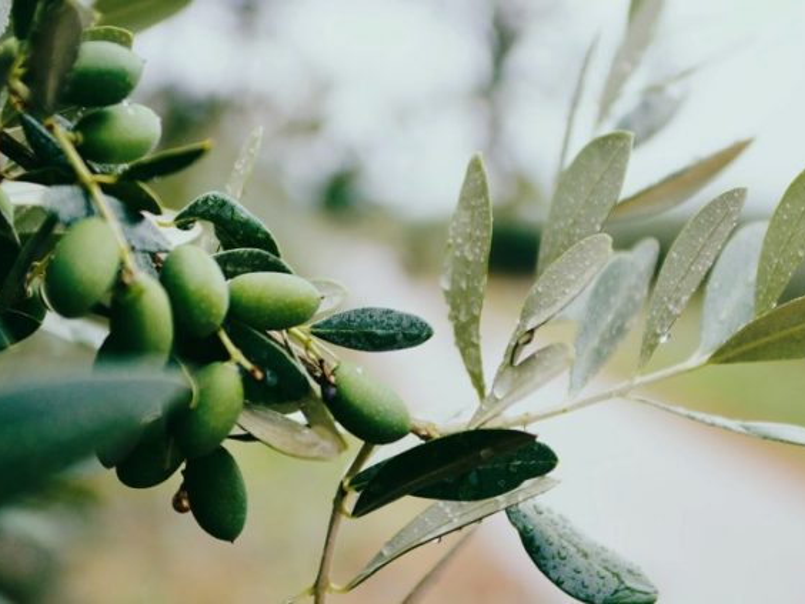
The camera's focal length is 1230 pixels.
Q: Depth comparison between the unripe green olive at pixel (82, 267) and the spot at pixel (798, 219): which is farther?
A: The spot at pixel (798, 219) lies farther out.
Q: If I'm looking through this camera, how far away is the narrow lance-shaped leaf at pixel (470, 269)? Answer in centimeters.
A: It's 29.8 centimetres away.
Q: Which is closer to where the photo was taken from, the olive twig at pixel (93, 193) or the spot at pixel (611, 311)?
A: The olive twig at pixel (93, 193) is closest.
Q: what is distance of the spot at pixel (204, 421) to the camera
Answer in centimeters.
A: Maybe 24.5 centimetres.
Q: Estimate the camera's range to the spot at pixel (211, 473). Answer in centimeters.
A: It's 26.9 centimetres away.
